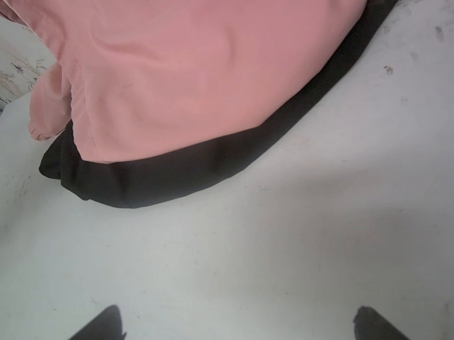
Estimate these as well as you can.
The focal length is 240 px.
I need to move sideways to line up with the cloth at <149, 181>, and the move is 8.1 cm left.
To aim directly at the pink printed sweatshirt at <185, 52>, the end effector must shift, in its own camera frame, up.
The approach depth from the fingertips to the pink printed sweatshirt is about 16.4 cm.
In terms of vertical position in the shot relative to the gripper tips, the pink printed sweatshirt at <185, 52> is further up.
